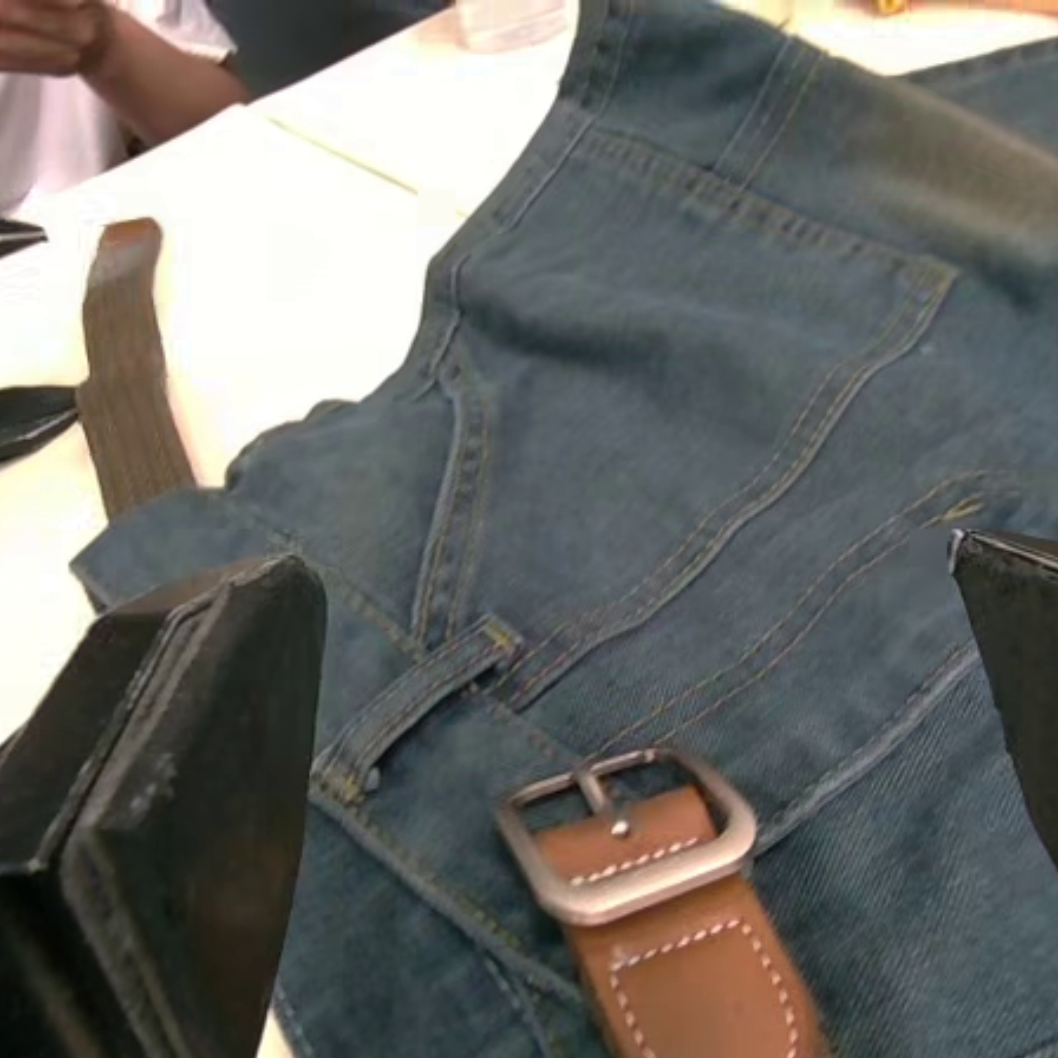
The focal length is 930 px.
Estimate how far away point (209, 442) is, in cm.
32.4
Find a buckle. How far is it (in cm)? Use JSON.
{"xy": [593, 903], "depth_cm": 15.4}
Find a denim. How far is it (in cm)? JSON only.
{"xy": [787, 312], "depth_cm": 29.4}
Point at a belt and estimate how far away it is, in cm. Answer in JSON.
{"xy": [707, 1016], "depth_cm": 14.3}
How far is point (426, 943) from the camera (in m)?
0.179
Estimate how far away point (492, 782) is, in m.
0.200
